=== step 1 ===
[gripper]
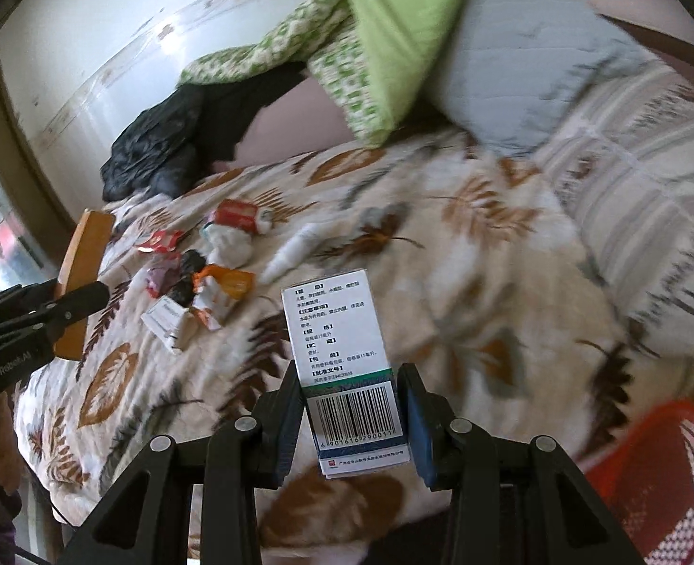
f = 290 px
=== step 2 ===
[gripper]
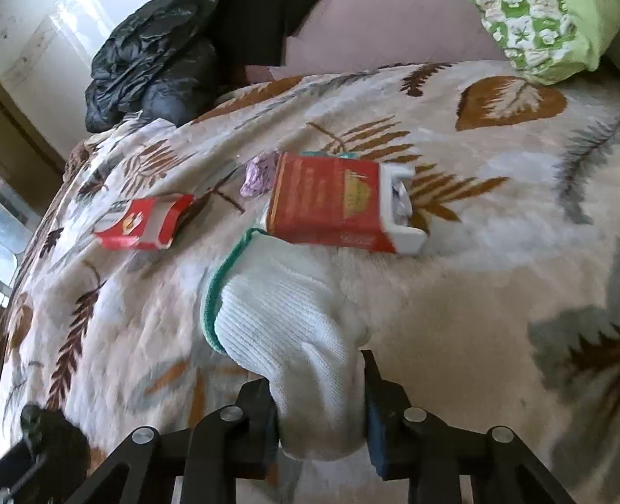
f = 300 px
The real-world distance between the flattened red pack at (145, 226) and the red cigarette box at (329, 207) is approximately 6.3 in.
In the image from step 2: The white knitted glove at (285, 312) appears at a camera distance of 3.9 in.
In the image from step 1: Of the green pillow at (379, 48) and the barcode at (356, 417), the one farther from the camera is the green pillow.
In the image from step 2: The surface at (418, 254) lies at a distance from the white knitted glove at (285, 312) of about 3.9 in.
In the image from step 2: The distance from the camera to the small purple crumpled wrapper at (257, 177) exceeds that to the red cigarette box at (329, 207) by 2.9 in.
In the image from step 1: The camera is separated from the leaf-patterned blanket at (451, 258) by 11.8 in.
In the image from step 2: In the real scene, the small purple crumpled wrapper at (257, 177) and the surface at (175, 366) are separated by 6.2 in, point to point.
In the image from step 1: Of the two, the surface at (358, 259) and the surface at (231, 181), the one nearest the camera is the surface at (358, 259).
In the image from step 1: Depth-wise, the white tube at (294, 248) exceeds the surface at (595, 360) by 6.6 in.
